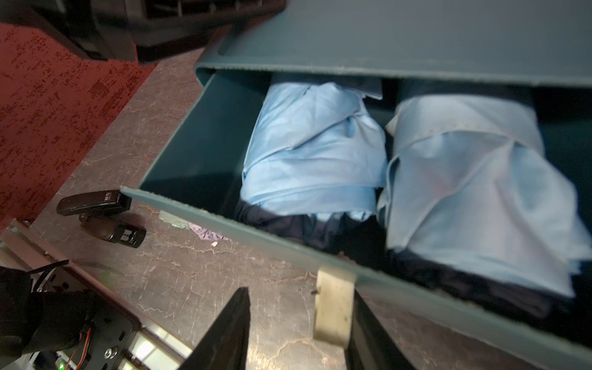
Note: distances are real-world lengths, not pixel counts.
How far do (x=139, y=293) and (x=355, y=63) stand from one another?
1.266 ft

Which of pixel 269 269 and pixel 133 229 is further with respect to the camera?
pixel 133 229

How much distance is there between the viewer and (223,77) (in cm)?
11.8

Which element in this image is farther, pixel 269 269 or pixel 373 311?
pixel 269 269

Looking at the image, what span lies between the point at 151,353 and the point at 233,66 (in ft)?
1.13

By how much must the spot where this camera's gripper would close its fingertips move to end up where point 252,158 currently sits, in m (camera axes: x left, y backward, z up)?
(0.021, -0.010, 0.061)

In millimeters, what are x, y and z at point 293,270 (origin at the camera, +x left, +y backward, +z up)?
(-2, -267, -107)

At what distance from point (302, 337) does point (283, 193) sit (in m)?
0.21

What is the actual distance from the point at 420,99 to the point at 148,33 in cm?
12.0

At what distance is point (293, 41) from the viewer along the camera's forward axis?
0.10 metres

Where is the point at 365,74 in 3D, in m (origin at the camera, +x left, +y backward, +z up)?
(-0.028, -0.080, 0.038)

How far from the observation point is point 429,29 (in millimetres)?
85

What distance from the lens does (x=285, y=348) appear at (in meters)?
0.23

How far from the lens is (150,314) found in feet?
0.94

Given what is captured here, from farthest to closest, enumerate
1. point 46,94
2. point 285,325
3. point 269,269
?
1. point 46,94
2. point 269,269
3. point 285,325

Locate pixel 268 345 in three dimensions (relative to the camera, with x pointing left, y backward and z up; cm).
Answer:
(2.8, -24.0, -17.8)

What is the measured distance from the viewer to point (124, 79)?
55.2cm

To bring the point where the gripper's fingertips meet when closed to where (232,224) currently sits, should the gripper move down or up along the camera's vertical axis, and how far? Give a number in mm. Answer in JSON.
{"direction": "up", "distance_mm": 35}

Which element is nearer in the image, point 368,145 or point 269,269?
point 368,145

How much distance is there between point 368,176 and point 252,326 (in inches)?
9.44

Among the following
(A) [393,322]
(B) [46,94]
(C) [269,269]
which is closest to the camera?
(A) [393,322]

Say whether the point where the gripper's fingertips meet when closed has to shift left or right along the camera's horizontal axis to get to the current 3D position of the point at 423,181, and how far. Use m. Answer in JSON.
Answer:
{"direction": "right", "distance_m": 0.053}

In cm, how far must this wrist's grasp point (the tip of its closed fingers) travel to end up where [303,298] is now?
17.8

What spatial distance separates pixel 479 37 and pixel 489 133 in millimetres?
34

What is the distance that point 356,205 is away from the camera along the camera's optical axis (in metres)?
0.10

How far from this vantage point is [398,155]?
0.10 m

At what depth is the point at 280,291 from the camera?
261mm
